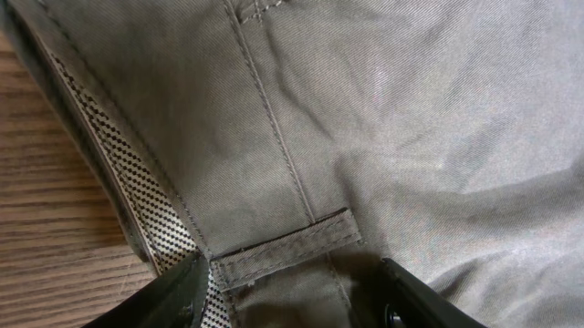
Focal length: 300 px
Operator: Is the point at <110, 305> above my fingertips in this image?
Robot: No.
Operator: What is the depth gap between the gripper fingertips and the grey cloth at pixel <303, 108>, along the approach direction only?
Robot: 2.1 cm.
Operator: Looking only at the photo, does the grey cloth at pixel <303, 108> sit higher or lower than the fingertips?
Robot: Higher.
